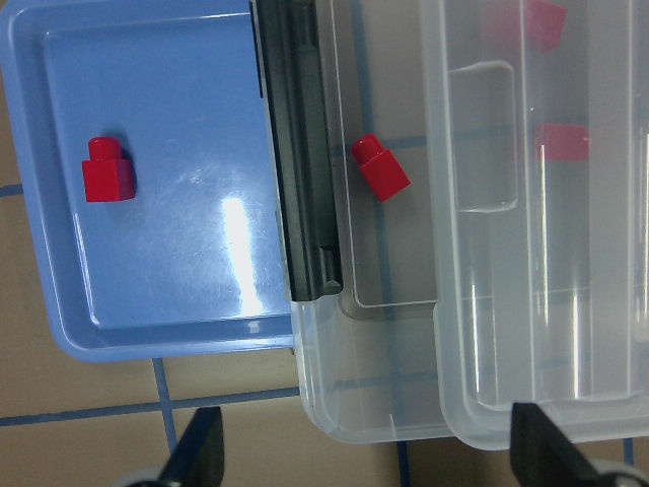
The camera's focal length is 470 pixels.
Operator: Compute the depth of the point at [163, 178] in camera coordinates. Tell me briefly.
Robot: Maybe 0.446 metres.
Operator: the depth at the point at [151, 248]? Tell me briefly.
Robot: That's 0.458 metres.
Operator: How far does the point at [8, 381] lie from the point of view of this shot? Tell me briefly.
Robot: Its depth is about 0.483 metres.
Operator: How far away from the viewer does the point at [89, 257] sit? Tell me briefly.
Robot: Depth: 0.459 metres.
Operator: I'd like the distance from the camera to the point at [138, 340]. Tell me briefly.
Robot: It's 0.461 metres away.
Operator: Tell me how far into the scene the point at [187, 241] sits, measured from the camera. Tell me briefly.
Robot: It's roughly 0.457 metres from the lens.
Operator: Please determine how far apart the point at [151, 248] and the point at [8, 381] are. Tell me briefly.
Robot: Somewhere around 0.212 metres.
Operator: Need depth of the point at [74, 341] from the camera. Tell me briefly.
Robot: The point at [74, 341] sits about 0.451 metres away.
